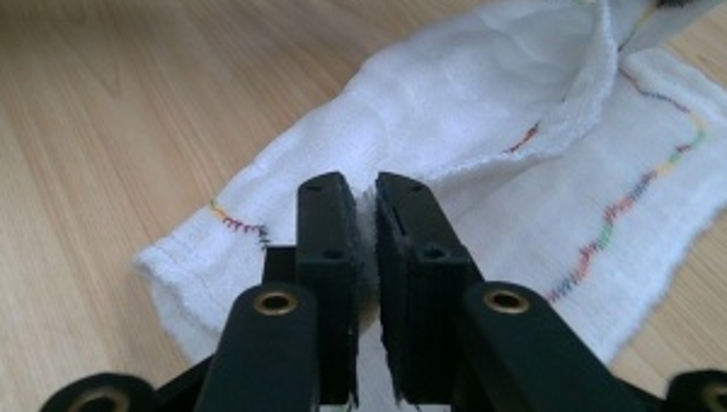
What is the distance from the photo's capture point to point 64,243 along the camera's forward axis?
0.579ft

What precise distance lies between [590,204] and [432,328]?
0.581ft

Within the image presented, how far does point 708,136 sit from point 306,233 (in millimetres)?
264

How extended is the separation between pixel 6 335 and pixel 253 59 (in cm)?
15.1

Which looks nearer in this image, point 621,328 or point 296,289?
point 296,289

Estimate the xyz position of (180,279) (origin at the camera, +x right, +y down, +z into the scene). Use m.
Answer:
(-0.063, 0.025, 0.176)

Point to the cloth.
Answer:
(483, 95)

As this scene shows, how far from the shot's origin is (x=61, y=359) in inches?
6.21

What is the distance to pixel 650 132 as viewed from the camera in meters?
0.267

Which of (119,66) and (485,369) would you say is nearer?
(485,369)

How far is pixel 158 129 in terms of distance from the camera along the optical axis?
210 mm

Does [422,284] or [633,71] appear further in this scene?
[633,71]

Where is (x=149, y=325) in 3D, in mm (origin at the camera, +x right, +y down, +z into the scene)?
(-70, 39, 169)

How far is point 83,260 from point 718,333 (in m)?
0.235

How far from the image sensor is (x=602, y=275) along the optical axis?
0.216m

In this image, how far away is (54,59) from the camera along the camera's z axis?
0.219 metres

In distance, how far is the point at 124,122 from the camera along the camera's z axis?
0.208m

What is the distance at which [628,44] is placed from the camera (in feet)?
0.701
